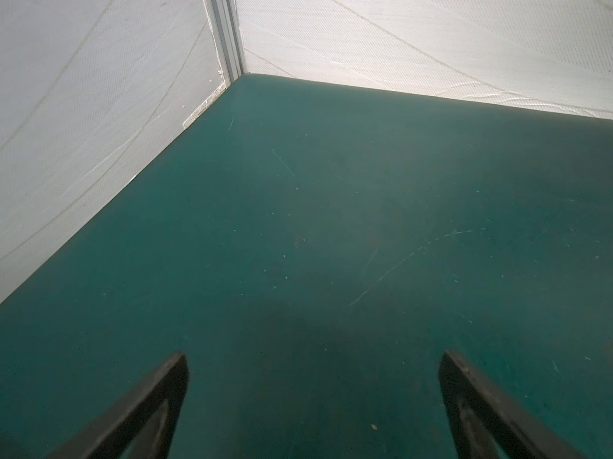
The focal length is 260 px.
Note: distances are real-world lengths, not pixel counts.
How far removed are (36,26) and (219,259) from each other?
0.238 metres

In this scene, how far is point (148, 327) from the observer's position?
0.581ft

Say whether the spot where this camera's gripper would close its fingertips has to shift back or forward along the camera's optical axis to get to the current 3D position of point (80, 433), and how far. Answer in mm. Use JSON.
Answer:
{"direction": "back", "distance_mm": 33}

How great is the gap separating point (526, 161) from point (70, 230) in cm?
46.6

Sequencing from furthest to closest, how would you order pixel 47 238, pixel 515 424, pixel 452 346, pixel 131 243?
pixel 47 238 → pixel 131 243 → pixel 452 346 → pixel 515 424

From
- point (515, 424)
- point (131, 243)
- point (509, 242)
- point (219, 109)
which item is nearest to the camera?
point (515, 424)

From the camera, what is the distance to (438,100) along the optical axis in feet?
1.115

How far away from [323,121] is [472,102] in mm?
202

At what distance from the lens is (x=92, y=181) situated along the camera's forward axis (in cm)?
27.4

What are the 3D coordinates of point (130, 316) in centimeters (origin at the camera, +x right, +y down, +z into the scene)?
(-12.2, 5.6, 18.3)

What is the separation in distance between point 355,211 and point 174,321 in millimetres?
160

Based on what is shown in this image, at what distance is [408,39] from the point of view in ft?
1.101

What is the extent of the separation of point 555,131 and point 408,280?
0.272m

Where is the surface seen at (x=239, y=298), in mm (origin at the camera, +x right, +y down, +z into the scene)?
(-47, 46, 186)

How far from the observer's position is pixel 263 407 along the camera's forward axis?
14.7 centimetres

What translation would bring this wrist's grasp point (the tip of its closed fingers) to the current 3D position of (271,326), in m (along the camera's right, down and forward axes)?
(-0.026, 0.012, 0.076)

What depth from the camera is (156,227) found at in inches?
9.10

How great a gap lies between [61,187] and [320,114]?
284mm

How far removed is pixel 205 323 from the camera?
0.177 metres

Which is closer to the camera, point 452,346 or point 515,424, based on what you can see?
point 515,424

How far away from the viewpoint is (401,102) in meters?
0.342

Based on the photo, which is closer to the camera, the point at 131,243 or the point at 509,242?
the point at 509,242

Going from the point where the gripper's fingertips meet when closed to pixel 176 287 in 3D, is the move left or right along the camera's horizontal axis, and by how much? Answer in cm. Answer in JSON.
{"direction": "left", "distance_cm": 9.9}

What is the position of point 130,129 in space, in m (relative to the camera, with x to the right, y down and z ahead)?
(-0.205, -0.110, 0.303)

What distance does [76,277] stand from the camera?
205 millimetres

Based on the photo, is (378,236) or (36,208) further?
(36,208)

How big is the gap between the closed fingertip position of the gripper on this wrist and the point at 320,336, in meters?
0.073
